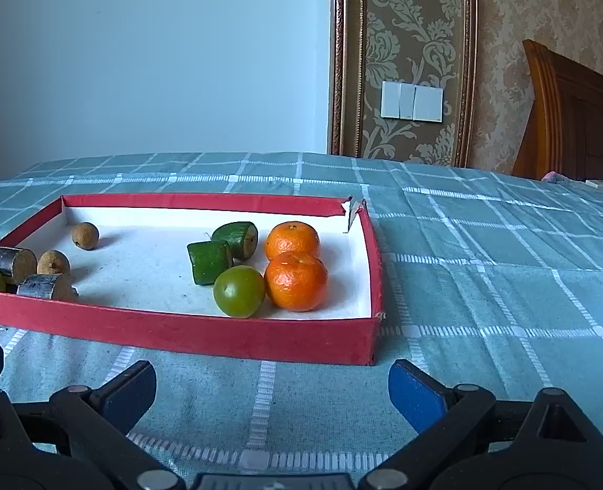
<question>Find the depth of the surface at <94, 356>.</question>
<answer>The surface at <94, 356> has a depth from the camera of 0.213 m.</answer>
<question>Say whether the surface at <163, 6> sits closer to the lens than the surface at <156, 244> does.</question>
<answer>no</answer>
<question>Which of the two, the surface at <340, 411> or the surface at <500, 88>, is further from the camera?</question>
<answer>In this photo, of the surface at <340, 411> and the surface at <500, 88>, the more distant one is the surface at <500, 88>.</answer>
<question>How far does the camera sit from the surface at <333, 73>?</question>
<answer>The image puts the surface at <333, 73> at a depth of 0.823 m.</answer>
<question>Estimate the distance that separates the surface at <163, 6> and the surface at <500, 88>.</question>
<answer>The distance separating the surface at <163, 6> and the surface at <500, 88> is roughly 0.941 m.</answer>
<question>Depth to the surface at <111, 238>, please.</question>
<answer>The distance from the camera to the surface at <111, 238> is 0.351 m.</answer>
